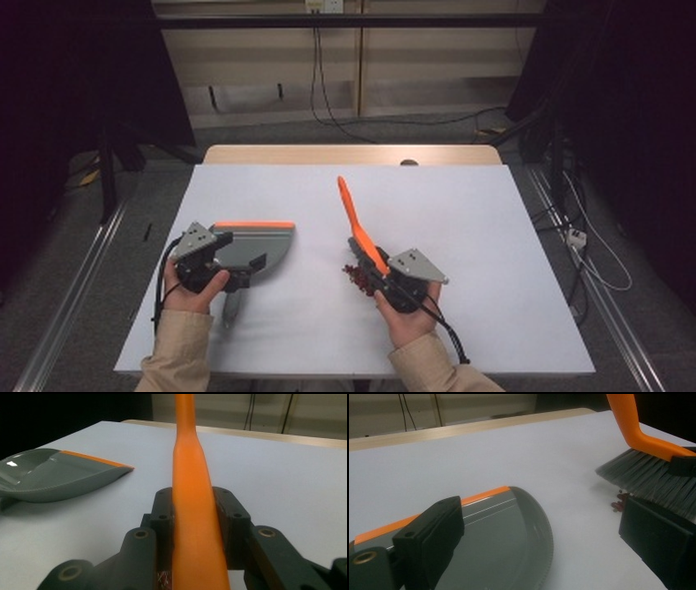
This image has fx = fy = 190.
The z-distance from the camera to the point at [4, 565] is 17.4 centimeters.
The point at [27, 505] has a depth from the camera of 24.4 centimeters.
As far as I can tell, the point at [185, 539] is 8.1 centimeters from the camera.
The nearer to the camera, of the point at [179, 589] and the point at [101, 407], is the point at [179, 589].
The point at [317, 435] appears at a camera distance of 119.4 centimeters.
The distance from the camera to the point at [76, 489] comes out to 23.9 centimeters.
